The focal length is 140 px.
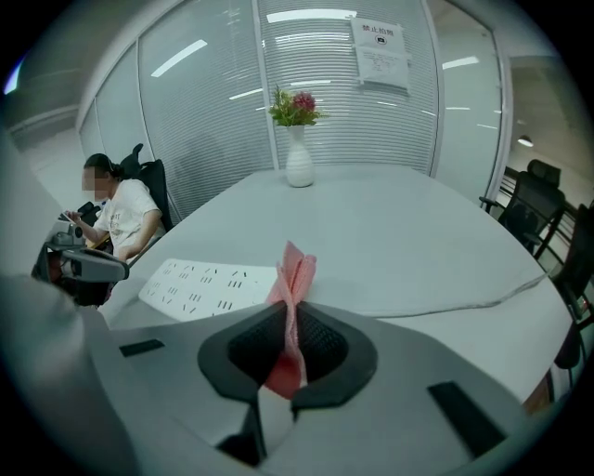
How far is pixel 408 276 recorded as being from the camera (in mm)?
149

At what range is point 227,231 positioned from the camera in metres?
0.292

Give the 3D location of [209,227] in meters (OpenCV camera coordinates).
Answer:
(-0.212, -0.018, 0.319)

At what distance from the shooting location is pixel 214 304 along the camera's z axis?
0.412ft

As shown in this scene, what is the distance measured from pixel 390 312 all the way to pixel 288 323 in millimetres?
109

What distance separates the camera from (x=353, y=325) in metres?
0.066

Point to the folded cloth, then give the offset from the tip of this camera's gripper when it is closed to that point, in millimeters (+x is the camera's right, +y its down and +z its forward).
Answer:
(294,270), offset (7, -26, -3)

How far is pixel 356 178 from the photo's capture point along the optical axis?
1.669 feet

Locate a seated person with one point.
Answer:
(117,218)

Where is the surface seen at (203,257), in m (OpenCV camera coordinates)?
(-0.164, 0.041, 0.228)

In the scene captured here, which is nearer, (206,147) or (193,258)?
(193,258)

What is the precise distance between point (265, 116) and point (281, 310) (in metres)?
1.010

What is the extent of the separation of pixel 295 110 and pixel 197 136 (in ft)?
3.093

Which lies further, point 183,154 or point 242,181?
point 183,154

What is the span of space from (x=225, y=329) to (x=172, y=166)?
1.531m

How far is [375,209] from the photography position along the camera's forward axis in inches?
11.66

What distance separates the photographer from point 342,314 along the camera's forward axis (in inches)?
3.25

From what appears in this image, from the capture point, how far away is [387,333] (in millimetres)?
53

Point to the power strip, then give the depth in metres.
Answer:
(210, 281), 0.151 metres

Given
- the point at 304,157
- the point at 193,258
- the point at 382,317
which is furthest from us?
the point at 304,157
